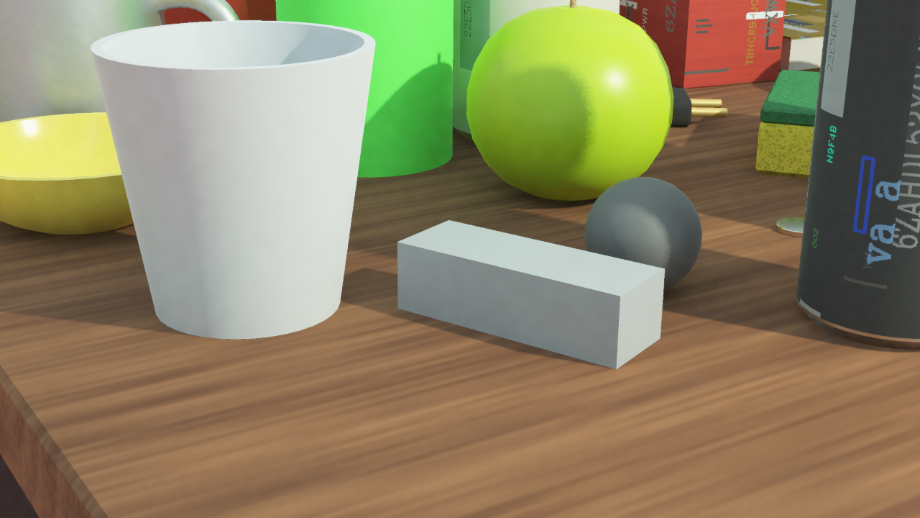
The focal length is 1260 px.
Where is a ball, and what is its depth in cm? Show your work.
Location: (646, 226)
Edge pixels: (595, 200), (698, 252)
Apparent span = √((698 - 595)² + (252 - 200)²) = 115 px
True span ≈ 3.4 cm
Depth = focal length · true span / apparent span = 1260 · 3.4 / 115 = 37.3 cm
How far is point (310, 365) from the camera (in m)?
0.335
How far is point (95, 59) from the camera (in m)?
0.335
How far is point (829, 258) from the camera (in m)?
0.350
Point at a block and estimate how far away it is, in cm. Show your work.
Location: (532, 291)
Edge pixels: (397, 264), (660, 323)
Apparent span = √((660 - 397)² + (323 - 264)²) = 270 px
True span ≈ 7.8 cm
Depth = focal length · true span / apparent span = 1260 · 7.8 / 270 = 36.4 cm
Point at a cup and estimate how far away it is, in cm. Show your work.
Location: (239, 166)
Edge pixels: (123, 179), (356, 179)
Apparent span = 356 - 123 = 233 px
True span ≈ 6.4 cm
Depth = focal length · true span / apparent span = 1260 · 6.4 / 233 = 34.6 cm
